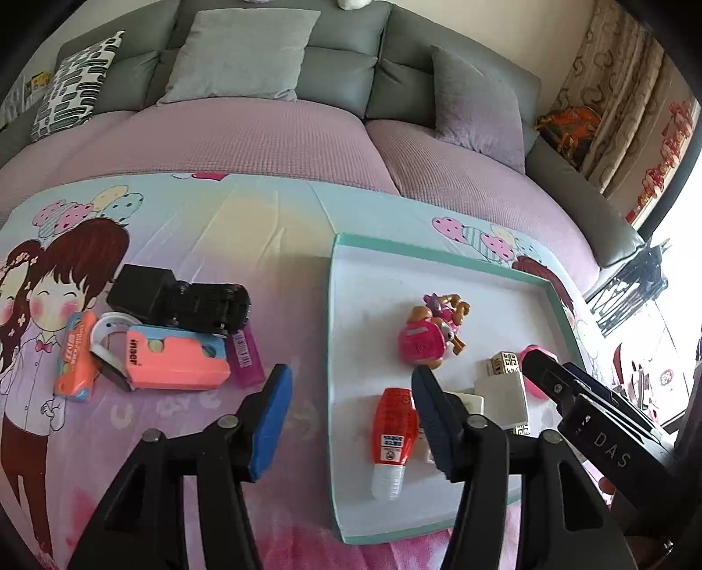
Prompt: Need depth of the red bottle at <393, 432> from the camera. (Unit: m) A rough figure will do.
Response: 0.15 m

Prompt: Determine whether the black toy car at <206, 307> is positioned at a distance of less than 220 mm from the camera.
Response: yes

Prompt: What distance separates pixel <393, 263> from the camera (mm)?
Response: 254 mm

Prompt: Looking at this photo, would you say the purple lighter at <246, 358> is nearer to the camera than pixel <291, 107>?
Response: yes

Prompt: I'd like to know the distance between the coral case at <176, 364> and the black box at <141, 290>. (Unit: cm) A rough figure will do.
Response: 7 cm

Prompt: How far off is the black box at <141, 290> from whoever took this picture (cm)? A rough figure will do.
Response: 15 cm

